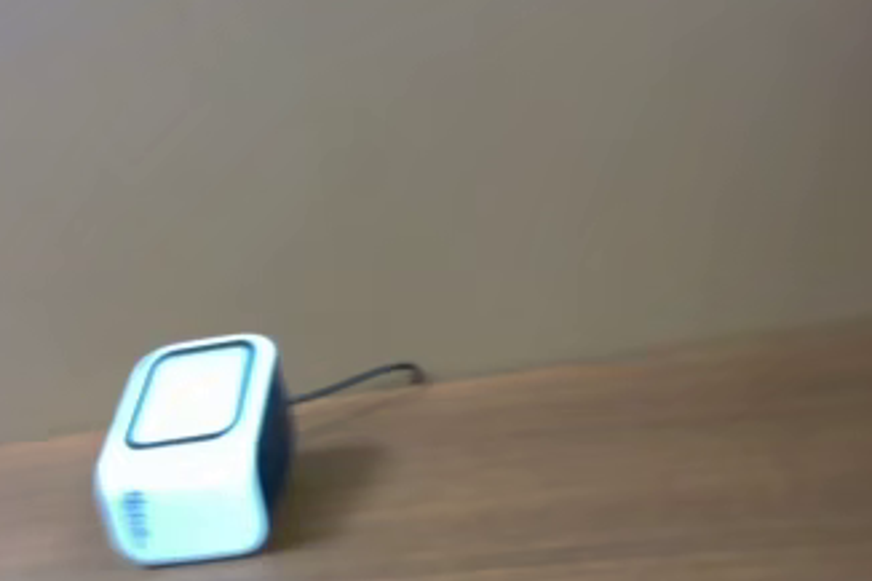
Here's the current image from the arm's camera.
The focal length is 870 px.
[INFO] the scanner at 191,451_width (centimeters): 11
